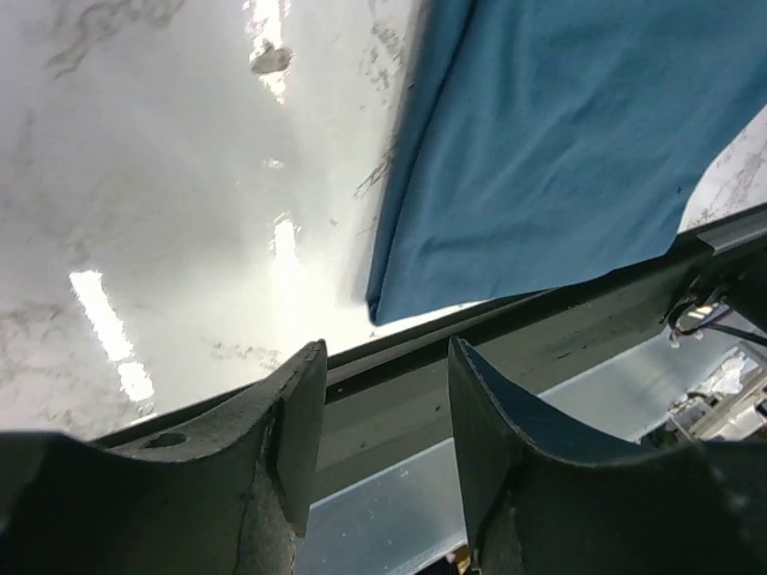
Measured along the approach axis, the fingertips are short of the blue cloth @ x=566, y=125 by 8.2 centimetres.
The side-to-side move that centers the gripper on the blue cloth is 7.0 centimetres right.
